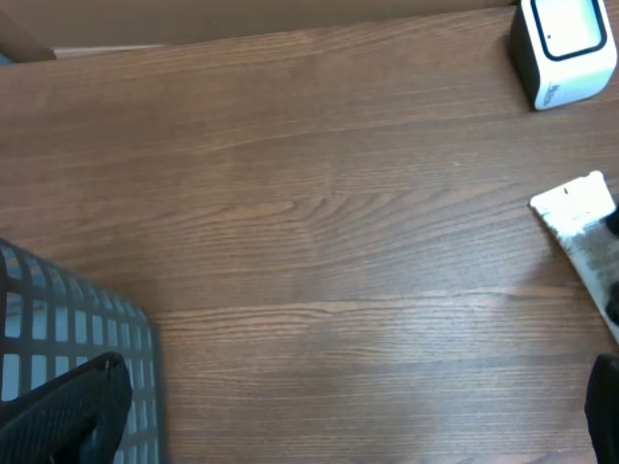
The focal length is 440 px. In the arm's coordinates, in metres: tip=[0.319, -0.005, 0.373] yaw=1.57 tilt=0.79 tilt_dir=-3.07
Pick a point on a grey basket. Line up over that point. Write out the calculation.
Grey basket: at (38, 321)
Spot straight below the gripper: (377, 374)
Offset right in the picture ≈ -0.222 m
Offset up in the picture ≈ 0.032 m
Picture right, in the arm's axes = (cos(yaw), sin(yaw)) = (cos(1.57), sin(1.57)) = (0.001, 1.000)
Picture up, in the arm's axes = (-sin(yaw), cos(yaw)) = (-1.000, 0.001)
Move = offset right * picture right + offset up * picture up = -0.222 * (0.001, 1.000) + 0.032 * (-1.000, 0.001) = (-0.032, -0.222) m
Target = tip + move = (0.319, -0.005) + (-0.032, -0.222) = (0.287, -0.227) m
Length of the move = sqrt((-0.032)^2 + (-0.222)^2) = 0.224 m
Lined up already (within 0.02 m)? 0.224 >= 0.02, so no
